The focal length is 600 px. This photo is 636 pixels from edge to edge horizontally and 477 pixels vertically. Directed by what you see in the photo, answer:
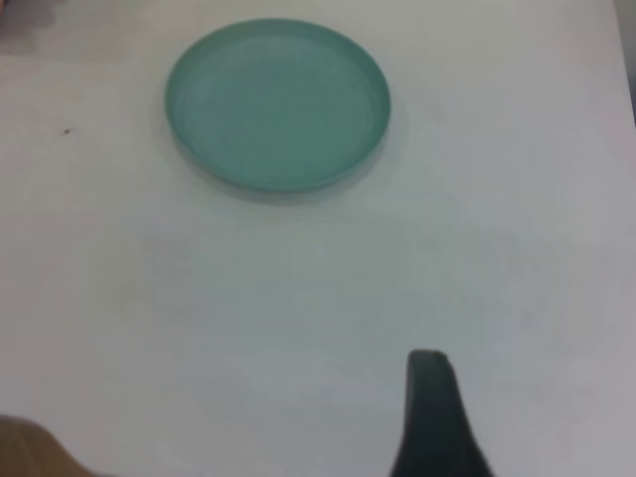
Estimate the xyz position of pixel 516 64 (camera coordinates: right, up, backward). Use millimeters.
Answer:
(208, 184, -623)

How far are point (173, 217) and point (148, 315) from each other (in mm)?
89

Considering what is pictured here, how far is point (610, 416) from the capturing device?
0.442 m

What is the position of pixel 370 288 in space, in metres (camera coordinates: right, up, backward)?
(0.046, -0.036, -0.482)

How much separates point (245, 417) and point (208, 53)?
35.2 centimetres

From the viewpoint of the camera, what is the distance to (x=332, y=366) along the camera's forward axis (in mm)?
448

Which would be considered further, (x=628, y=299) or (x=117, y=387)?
(x=628, y=299)

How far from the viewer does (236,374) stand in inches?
17.31

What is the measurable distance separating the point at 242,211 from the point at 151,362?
14.6 cm

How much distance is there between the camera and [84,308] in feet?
1.503

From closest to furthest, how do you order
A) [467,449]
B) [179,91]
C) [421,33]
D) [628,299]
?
[467,449]
[628,299]
[179,91]
[421,33]

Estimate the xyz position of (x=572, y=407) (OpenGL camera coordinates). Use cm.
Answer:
(18.9, -12.0, -44.3)

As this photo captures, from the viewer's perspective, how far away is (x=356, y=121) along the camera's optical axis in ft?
1.838

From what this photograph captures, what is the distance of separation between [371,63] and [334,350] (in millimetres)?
289

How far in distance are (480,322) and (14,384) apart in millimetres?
344

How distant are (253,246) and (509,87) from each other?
0.310 meters

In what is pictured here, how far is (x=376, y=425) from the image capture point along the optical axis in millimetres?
428

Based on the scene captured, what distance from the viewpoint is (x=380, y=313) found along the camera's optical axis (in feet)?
1.547

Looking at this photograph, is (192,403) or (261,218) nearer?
(192,403)

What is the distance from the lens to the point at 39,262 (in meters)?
0.475

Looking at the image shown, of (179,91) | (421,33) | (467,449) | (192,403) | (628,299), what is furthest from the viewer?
(421,33)

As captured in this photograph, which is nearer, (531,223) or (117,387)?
(117,387)

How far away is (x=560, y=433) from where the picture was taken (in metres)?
0.433
